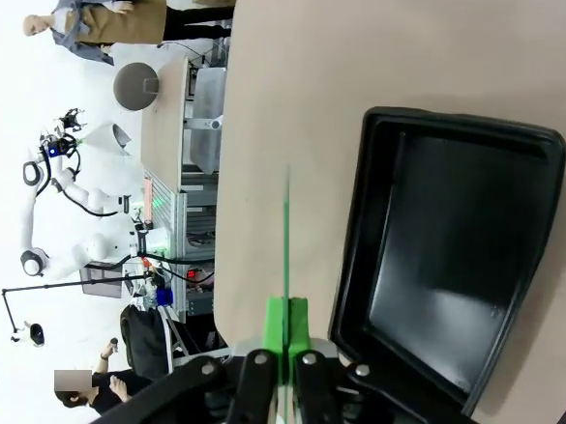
Depth comparison of the surface at (x=14, y=106) and the surface at (x=540, y=397): the farther is the surface at (x=14, y=106).
The surface at (x=453, y=45) and the black tray near (x=456, y=245) are 13.4 cm apart.
The surface at (x=453, y=45) sits 19.5 cm from the camera.
The distance of the surface at (x=14, y=106) from the surface at (x=483, y=266) is about 303.0 cm.
